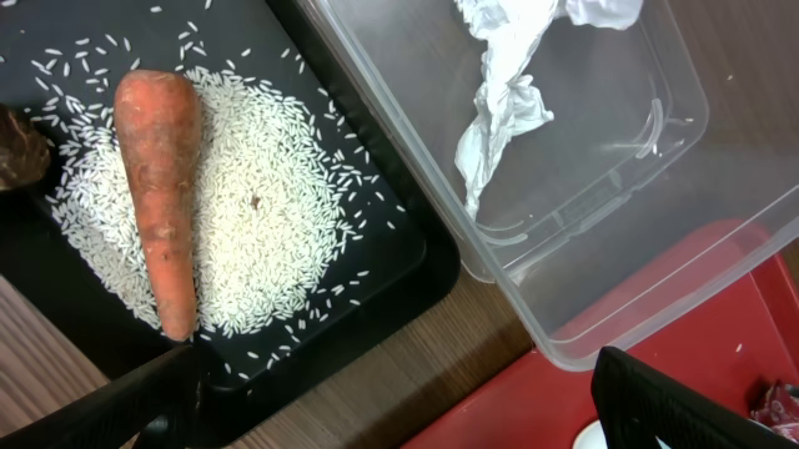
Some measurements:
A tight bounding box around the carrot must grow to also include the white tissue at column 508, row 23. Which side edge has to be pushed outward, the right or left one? right
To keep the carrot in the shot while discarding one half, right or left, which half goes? right
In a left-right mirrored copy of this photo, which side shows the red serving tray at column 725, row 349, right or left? left
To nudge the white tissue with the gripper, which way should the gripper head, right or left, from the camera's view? right
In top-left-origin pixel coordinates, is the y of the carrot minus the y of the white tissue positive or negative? positive
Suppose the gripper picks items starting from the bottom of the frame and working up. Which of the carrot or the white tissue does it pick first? the carrot
